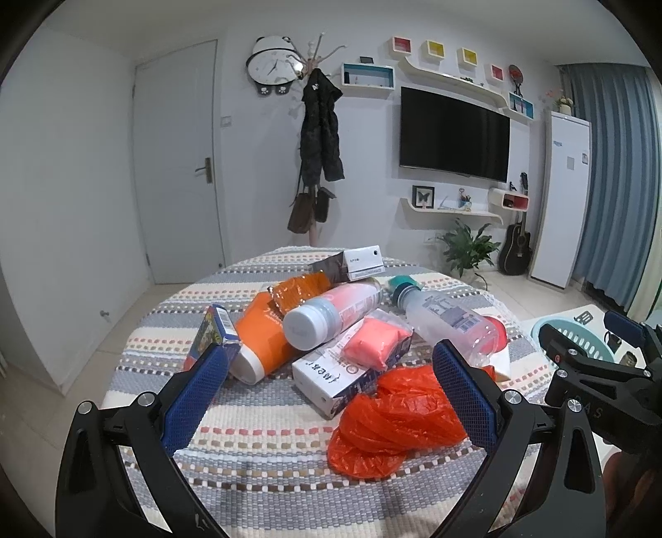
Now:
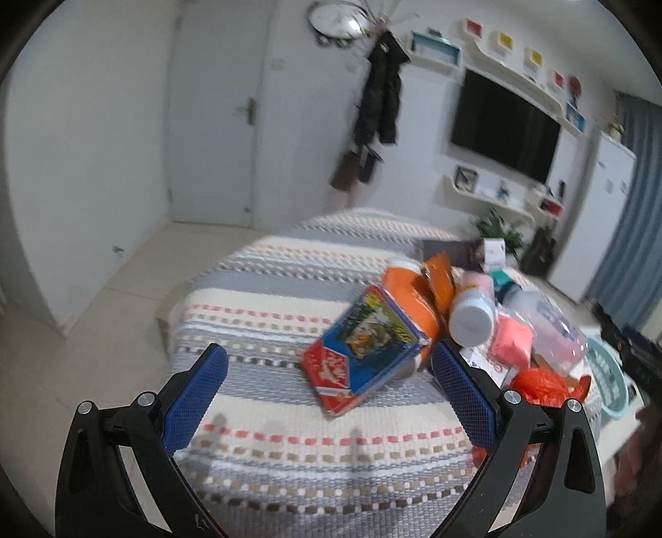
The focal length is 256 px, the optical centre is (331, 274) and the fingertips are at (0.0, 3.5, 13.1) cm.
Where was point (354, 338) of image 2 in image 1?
[200, 346]
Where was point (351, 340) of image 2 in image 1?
[199, 348]
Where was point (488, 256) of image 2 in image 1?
[353, 265]
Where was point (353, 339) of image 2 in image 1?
[200, 347]
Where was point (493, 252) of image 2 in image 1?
[360, 260]
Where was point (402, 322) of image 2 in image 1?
[217, 329]
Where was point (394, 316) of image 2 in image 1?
[215, 325]
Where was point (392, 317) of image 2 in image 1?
[214, 326]
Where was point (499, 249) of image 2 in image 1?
[369, 256]
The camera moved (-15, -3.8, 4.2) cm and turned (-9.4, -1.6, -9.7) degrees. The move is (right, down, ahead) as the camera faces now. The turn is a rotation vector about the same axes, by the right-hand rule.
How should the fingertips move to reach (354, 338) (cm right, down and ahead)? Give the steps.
Match in image 1: (200, 346)
Lens distortion: too large to triangulate
Depth by eye ≈ 18.2 cm
Right of the camera ≈ 1.6 cm
Down from the camera ≈ 4.7 cm
Offset = (right, down, depth) − fingertips = (1.6, 4.7, 18.2) − (0.0, 3.5, 13.1) = (1.6, 1.2, 5.1) cm
If I closed now, would that point be between the fingertips? no
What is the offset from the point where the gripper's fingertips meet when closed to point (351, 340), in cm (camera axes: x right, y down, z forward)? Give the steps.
Match in image 1: (199, 348)
Lens distortion: too large to triangulate
Depth by eye ≈ 18.3 cm
Right of the camera ≈ 1.5 cm
Down from the camera ≈ 4.9 cm
Offset = (right, down, depth) − fingertips = (1.5, 4.9, 18.3) − (0.0, 3.5, 13.1) = (1.5, 1.4, 5.2) cm
If I closed now, would that point be between the fingertips? no
